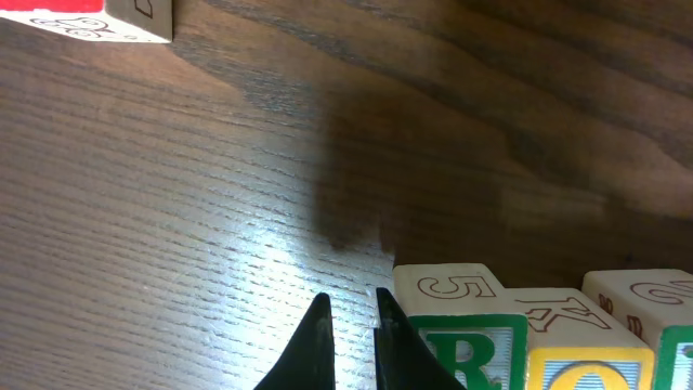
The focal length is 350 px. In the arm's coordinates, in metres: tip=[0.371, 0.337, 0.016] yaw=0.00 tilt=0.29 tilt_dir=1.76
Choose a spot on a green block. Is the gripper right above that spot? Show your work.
Green block: at (478, 342)
Spot straight below the gripper: (346, 288)
Offset right in the picture: about 0.033 m
Offset up in the picture: about 0.001 m
Picture right, in the arm's axes = (cos(yaw), sin(yaw)) = (cos(0.00), sin(0.00)) = (1.000, 0.000)
Picture up, in the arm's axes = (-sin(yaw), cos(yaw)) = (0.000, 1.000)
Move = offset right * picture right + offset up * picture up = 0.033 * (1.000, 0.000) + 0.001 * (0.000, 1.000) = (0.033, 0.001) m
Target = tip + move = (0.371, 0.337) + (0.033, 0.001) = (0.404, 0.338) m
Length of the move = sqrt(0.033^2 + 0.001^2) = 0.033 m
Lined up (within 0.02 m)? 0.033 >= 0.02, so no
